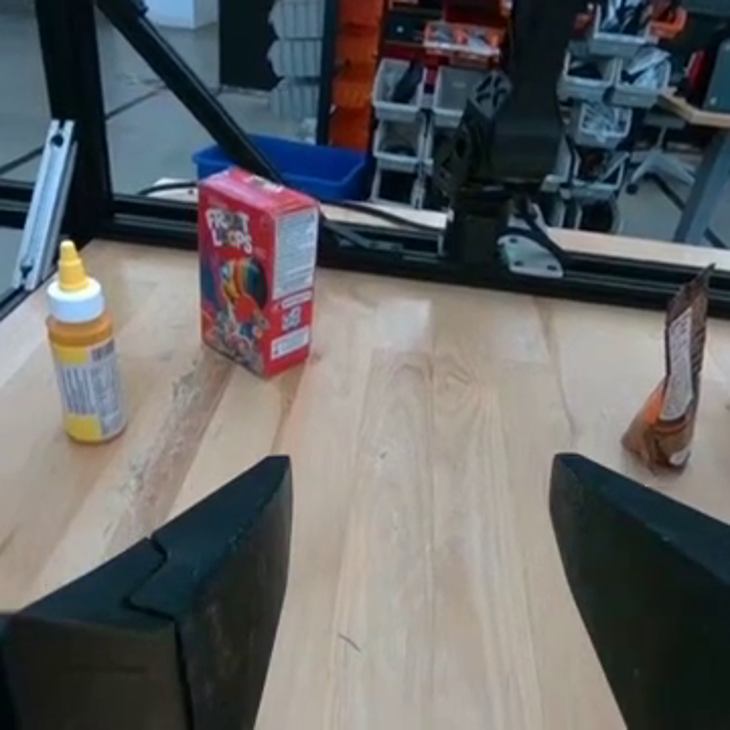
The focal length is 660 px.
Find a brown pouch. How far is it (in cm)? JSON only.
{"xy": [662, 432], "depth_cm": 39.5}
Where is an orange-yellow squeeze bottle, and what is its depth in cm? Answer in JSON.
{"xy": [80, 325], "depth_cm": 34.6}
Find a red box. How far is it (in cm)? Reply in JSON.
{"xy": [260, 215], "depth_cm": 40.1}
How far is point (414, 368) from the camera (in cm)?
48.9
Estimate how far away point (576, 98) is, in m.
1.93
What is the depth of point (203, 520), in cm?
7.9
